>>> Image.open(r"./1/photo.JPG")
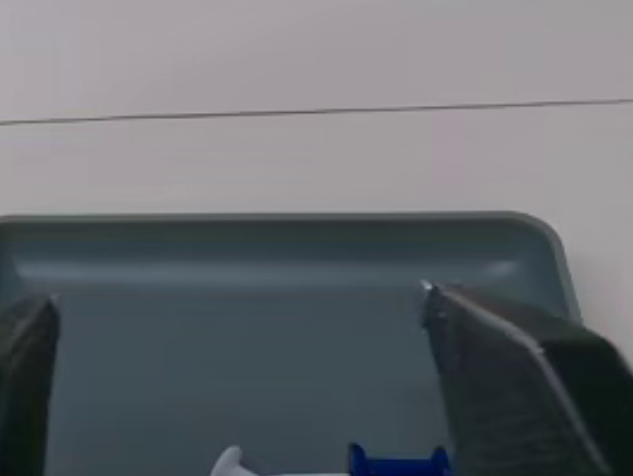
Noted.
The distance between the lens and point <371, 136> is 7.8 in.
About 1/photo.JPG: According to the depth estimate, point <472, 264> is 6.5 in from the camera.
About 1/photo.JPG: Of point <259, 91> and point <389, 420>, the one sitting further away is point <259, 91>.
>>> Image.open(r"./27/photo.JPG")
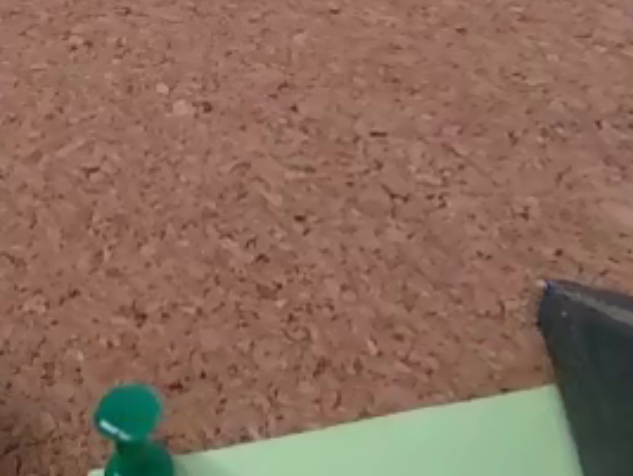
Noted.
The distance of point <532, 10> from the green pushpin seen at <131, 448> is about 4.4 in.
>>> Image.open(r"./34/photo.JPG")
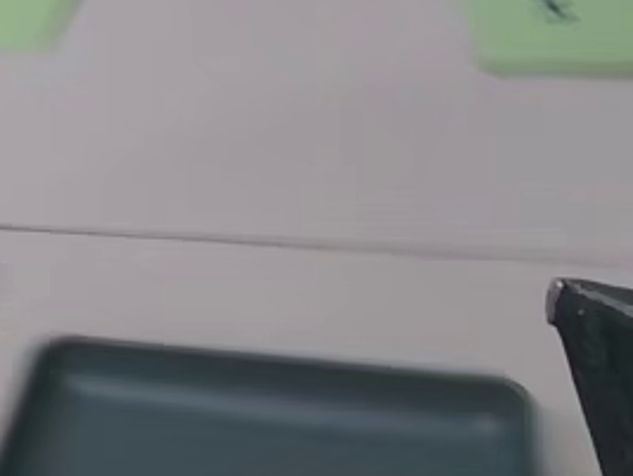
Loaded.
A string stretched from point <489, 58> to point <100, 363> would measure 6.6 in.
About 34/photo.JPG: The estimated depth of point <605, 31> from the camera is 12.3 in.
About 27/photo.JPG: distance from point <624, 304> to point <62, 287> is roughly 2.7 in
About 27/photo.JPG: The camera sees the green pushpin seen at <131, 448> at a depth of 3.8 in.
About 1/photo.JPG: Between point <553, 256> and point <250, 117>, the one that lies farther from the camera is point <250, 117>.
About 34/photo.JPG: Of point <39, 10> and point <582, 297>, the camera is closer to point <582, 297>.
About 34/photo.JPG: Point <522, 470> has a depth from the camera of 7.0 in.
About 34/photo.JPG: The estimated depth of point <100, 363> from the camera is 7.4 in.
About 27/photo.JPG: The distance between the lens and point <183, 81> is 6.1 in.
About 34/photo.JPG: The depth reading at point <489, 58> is 11.7 in.
